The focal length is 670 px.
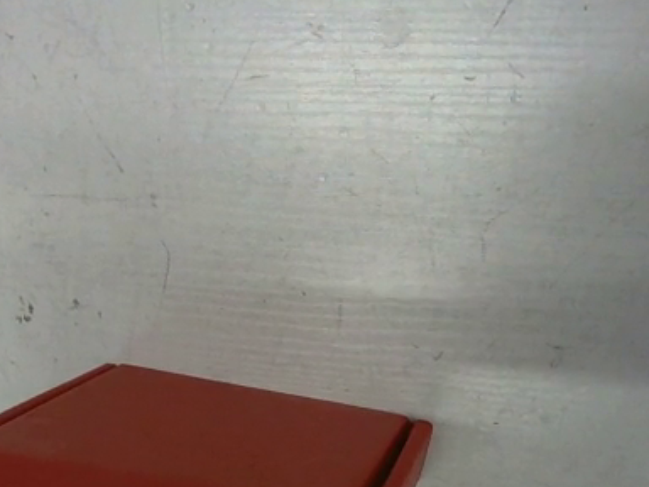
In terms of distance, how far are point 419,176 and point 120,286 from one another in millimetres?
119

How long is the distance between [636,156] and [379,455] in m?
0.109

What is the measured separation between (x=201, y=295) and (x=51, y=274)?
0.066 metres

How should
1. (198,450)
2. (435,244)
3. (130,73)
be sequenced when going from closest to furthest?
1. (198,450)
2. (435,244)
3. (130,73)

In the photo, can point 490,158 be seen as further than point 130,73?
No

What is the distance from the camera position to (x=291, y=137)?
0.705 ft

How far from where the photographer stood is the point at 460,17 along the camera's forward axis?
0.192 m

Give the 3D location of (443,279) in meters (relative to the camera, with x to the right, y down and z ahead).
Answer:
(0.037, 0.011, 0.207)

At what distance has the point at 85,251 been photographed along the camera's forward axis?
9.84 inches

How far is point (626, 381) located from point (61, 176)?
204mm

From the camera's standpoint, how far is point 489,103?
19.4cm

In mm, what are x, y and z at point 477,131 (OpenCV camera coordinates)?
(44, -32, 196)

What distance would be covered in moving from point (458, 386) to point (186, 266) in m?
0.103

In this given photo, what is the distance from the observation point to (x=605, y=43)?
0.181 metres

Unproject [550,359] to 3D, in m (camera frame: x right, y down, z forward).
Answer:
(0.069, 0.035, 0.201)

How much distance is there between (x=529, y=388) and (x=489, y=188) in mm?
63

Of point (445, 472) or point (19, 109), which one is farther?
point (19, 109)

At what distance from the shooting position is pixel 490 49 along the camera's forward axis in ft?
0.627

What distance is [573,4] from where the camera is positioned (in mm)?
182

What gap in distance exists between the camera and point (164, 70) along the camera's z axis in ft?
0.738

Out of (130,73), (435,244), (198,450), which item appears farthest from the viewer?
(130,73)

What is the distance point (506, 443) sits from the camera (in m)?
0.210

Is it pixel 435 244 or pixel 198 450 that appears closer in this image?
pixel 198 450
